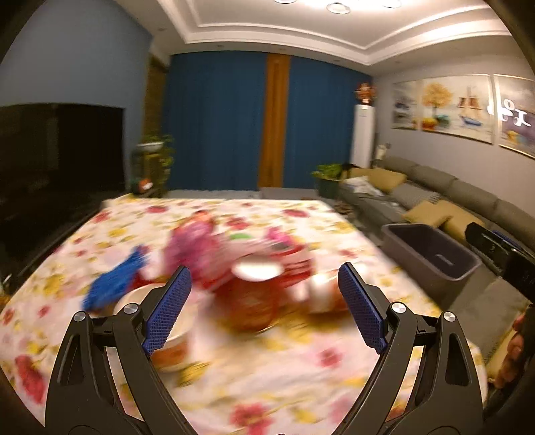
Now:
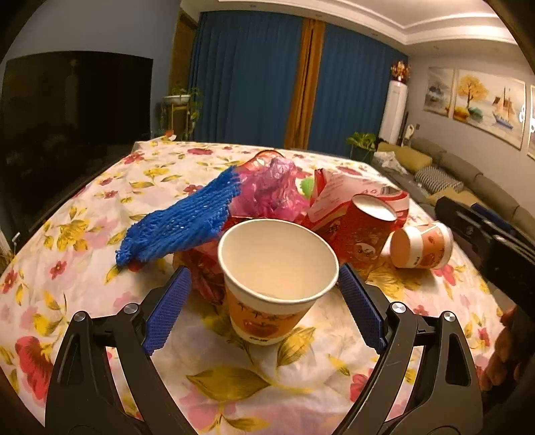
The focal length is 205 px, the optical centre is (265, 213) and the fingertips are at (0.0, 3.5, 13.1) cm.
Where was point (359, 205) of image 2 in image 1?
[241, 267]
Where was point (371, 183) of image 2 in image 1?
[257, 244]
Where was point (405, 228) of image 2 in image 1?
[314, 275]
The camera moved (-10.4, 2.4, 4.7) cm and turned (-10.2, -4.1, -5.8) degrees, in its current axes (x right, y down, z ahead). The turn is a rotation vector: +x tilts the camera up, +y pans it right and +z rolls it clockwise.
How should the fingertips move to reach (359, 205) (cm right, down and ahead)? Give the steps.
Same point in image 1: (241, 267)
Lens distortion: too large to triangulate
Depth by eye ≈ 17.8 cm
Right of the camera ≈ 8.9 cm
Down from the camera ≈ -0.8 cm
Offset = (right, down, depth) - fingertips = (8.9, -0.8, 17.8) - (0.0, 3.5, 13.1) = (8.9, -4.3, 4.7) cm
Between the fingers? no
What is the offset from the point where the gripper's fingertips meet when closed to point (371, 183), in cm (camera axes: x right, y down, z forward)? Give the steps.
Same point in image 1: (257, 244)
Lens distortion: too large to triangulate
Depth by eye ≈ 19.2 cm
Right of the camera ≈ 11.2 cm
Down from the camera ≈ -3.1 cm
Offset = (right, down, depth) - fingertips = (11.2, -3.1, 19.2) - (0.0, 3.5, 13.1) = (11.2, -6.6, 6.1) cm
Between the fingers? no
